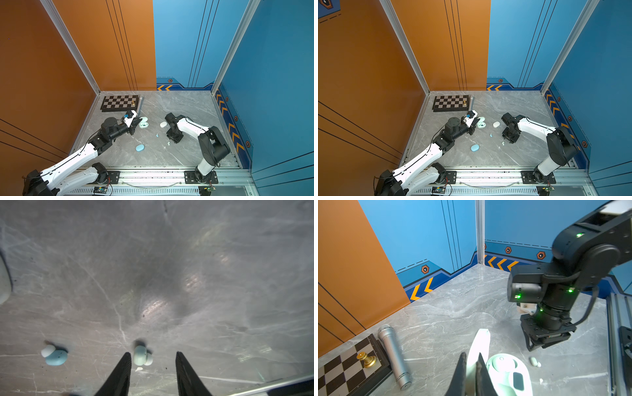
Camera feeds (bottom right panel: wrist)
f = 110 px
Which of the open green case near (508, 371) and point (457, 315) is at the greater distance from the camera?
point (457, 315)

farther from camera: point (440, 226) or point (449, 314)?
point (440, 226)

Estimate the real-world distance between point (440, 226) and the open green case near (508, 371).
65.1 centimeters

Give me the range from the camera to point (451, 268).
72.3 centimeters

